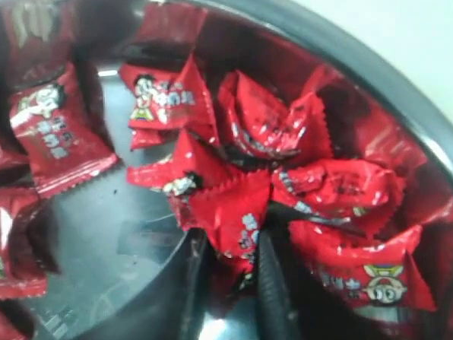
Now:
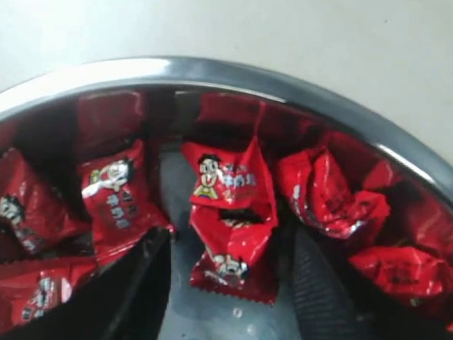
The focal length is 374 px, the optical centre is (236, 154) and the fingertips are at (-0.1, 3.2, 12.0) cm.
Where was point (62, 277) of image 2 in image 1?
[2, 209]
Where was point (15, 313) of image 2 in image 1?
out of view
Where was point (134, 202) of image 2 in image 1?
[68, 129]
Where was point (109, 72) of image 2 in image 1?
out of view
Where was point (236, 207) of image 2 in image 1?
[173, 126]
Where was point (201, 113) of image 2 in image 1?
[137, 29]
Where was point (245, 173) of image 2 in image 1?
[180, 90]
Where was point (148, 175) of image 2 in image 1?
[88, 104]
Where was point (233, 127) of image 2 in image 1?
[170, 44]
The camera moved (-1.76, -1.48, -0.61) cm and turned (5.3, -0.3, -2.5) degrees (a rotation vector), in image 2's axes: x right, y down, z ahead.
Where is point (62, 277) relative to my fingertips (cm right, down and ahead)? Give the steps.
In image 1: (2, 209)
Lens distortion: small
Without the rotation = (2, 209) rotated by (-5.3, 0.3, 2.5) degrees = (-2, 234)
Disparity in x = -2 − 62 = -64 px
Pixels from centre = -2 − 236 = -238 px
Depth = (focal length × move right − pixels from centre × move ahead) ÷ disparity = (374 × (-1.76) − (-238) × (-0.61)) ÷ (-64) = (-658.24 − 145.18) ÷ (-64) = -803.42 ÷ (-64) = 12.6 cm
Right of the camera = (x − centre x) × depth ÷ focal length = (62 − 236) × 12.6 ÷ 374 = -5.9 cm
Down from the camera = (y − centre y) × depth ÷ focal length = (277 − 154) × 12.6 ÷ 374 = 4.1 cm
Offset = (right, down, depth) − fingertips = (-5.9, 4.1, 12.6) − (-0.1, 3.2, 12.0) = (-5.8, 0.9, 0.6) cm
Would the fingertips close on that exact spot? no
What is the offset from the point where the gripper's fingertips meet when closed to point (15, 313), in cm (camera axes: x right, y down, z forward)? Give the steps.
In image 1: out of view, so can't triangulate
Estimated depth ≈ 12.4 cm
Right of the camera = (x − centre x) × depth ÷ focal length = (15 − 236) × 12.4 ÷ 374 = -7.3 cm
Down from the camera = (y − centre y) × depth ÷ focal length = (313 − 154) × 12.4 ÷ 374 = 5.3 cm
Offset = (right, down, depth) − fingertips = (-7.3, 5.3, 12.4) − (-0.1, 3.2, 12.0) = (-7.2, 2.1, 0.4) cm
Would the fingertips close on that exact spot? no
